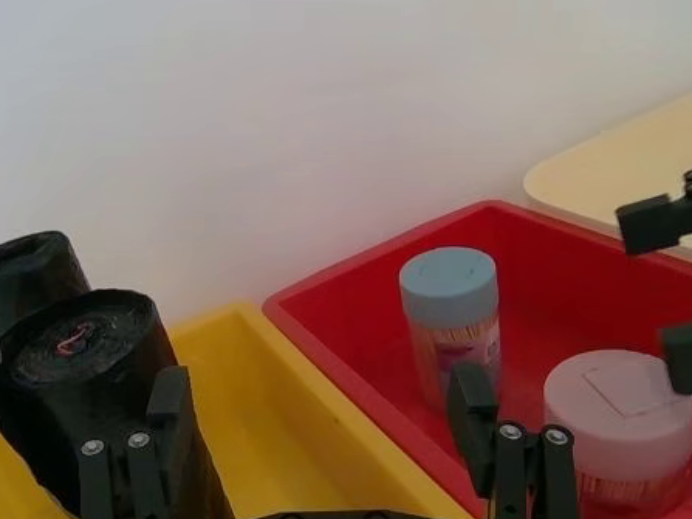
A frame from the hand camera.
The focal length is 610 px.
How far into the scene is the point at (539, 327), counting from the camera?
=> I'd say 40.2 cm.
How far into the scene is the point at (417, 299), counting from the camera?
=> I'd say 31.6 cm.
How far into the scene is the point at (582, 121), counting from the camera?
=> I'd say 50.5 cm.
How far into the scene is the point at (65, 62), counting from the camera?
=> I'd say 32.0 cm.
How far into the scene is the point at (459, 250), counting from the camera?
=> I'd say 34.0 cm.
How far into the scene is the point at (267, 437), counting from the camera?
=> I'd say 35.6 cm.
